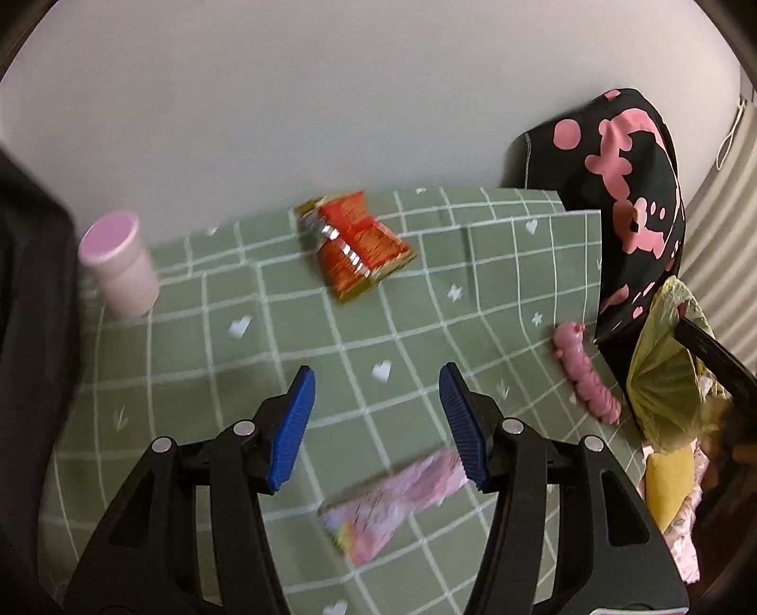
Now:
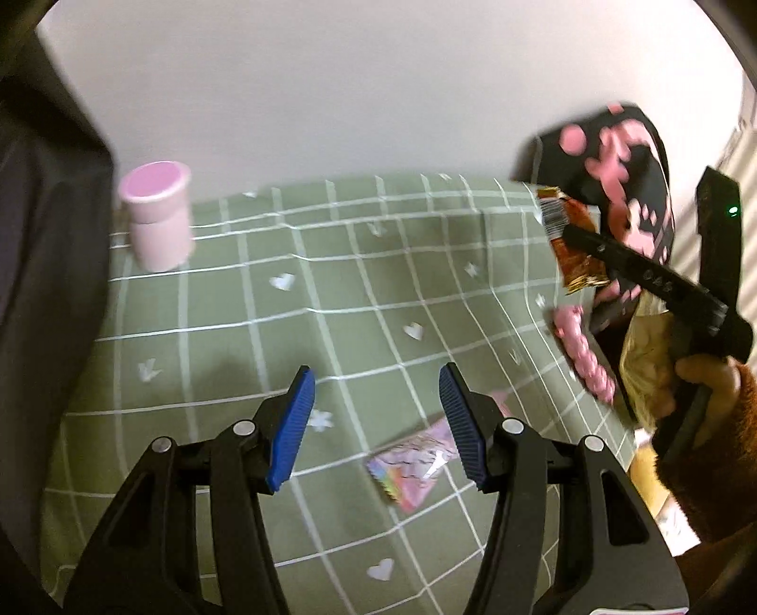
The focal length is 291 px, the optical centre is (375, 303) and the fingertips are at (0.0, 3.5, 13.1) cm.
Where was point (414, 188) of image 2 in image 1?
[386, 209]
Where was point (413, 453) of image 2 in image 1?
[372, 506]
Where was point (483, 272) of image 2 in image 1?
[469, 293]
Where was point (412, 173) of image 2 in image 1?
[384, 192]
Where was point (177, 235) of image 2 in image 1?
[143, 282]
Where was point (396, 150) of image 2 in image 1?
[361, 168]
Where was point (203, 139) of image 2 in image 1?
[153, 184]
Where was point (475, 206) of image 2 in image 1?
[457, 220]
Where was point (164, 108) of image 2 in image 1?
[111, 159]
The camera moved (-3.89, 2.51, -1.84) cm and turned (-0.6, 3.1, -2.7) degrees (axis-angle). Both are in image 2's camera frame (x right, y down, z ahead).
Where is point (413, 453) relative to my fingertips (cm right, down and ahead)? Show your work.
Match in image 1: (372, 506)
Lens distortion: too large to triangulate
Depth by eye: about 16.5 cm
Right of the camera: about 2.5 cm
Down from the camera: about 9.5 cm
From the fingertips = (right, down, depth) - fingertips = (2.5, 9.5, 16.5) - (0.0, 3.5, 13.1) = (2.5, 6.0, 3.4) cm
Between the fingers? no
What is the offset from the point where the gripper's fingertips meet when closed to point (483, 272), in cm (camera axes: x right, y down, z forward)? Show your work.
Match in image 1: (469, 293)
Lens distortion: too large to triangulate
Depth by eye: about 28.9 cm
Right of the camera: about 11.4 cm
Down from the camera: about -3.3 cm
From the fingertips = (right, down, depth) - fingertips = (11.4, -3.3, 28.9) - (0.0, 3.5, 13.1) = (11.4, -6.8, 15.8) cm
Between the fingers? no
